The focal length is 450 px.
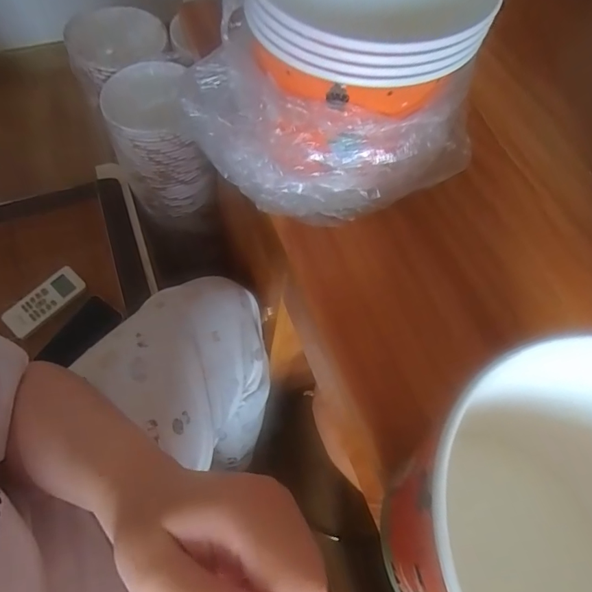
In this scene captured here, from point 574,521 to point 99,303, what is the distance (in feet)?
2.139

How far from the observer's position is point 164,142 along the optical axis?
68.6 cm

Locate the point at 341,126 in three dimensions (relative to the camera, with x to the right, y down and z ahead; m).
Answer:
(0.029, -0.115, 0.310)

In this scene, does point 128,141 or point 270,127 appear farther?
point 128,141

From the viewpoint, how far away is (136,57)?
74.1 cm

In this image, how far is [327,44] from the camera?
267 millimetres

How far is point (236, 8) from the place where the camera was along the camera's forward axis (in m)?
0.315

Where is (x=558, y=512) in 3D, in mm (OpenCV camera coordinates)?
(152, 127, 278)

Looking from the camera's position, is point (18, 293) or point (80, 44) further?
point (80, 44)

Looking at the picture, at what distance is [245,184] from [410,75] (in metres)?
0.142

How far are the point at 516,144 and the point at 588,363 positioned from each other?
0.299m

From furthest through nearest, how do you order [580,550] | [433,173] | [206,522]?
[433,173], [580,550], [206,522]

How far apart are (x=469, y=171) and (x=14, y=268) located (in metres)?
0.680

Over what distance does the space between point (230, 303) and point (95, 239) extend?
29.8 cm

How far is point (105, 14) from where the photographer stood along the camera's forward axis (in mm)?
786

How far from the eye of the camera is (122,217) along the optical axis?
821 mm

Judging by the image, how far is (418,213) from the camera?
0.413 m

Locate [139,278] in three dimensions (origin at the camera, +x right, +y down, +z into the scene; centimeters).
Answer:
(-31.2, -3.6, 85.4)

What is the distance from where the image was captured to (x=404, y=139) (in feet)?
1.095

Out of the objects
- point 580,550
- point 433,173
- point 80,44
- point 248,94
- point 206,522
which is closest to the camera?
point 206,522

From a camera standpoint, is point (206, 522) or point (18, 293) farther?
point (18, 293)

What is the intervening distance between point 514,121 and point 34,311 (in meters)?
0.680

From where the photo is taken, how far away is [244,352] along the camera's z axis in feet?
1.999
